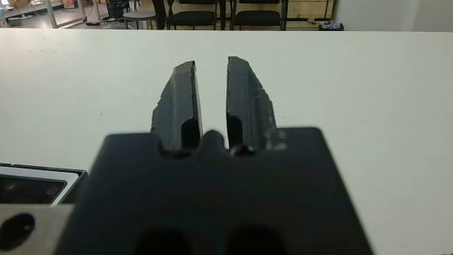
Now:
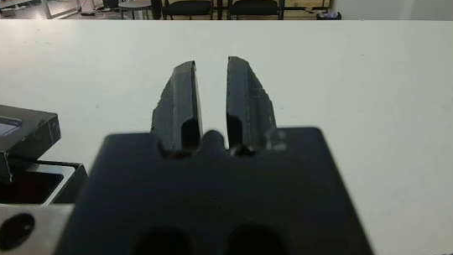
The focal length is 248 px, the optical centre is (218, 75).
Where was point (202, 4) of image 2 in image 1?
[205, 15]
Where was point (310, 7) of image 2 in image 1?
[313, 19]
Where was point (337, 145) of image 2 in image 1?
[339, 155]
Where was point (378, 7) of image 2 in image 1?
[381, 18]
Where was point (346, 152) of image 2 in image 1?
[348, 162]
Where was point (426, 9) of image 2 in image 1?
[429, 21]
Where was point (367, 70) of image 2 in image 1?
[370, 80]
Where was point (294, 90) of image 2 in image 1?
[296, 99]
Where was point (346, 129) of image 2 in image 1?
[348, 139]
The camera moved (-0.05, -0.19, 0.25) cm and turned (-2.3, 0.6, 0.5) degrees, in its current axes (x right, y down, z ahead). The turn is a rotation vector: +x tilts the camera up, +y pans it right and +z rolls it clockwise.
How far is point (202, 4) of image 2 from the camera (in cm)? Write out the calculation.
In image 1: (205, 15)
Lens distortion: small
Corrected for the turn = (205, 15) rotated by (2.3, -0.6, -0.5) degrees = (202, 4)
Disparity in x = 202 − 202 = 0 px, too small to triangulate
Estimated depth ≈ 220.2 cm
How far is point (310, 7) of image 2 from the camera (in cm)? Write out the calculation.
In image 1: (313, 19)
Lens distortion: small
Corrected for the turn = (313, 19) rotated by (2.3, -0.6, -0.5) degrees = (310, 8)
Disparity in y = 8 − 7 = 1 px, too small to triangulate
Estimated depth ≈ 252.3 cm
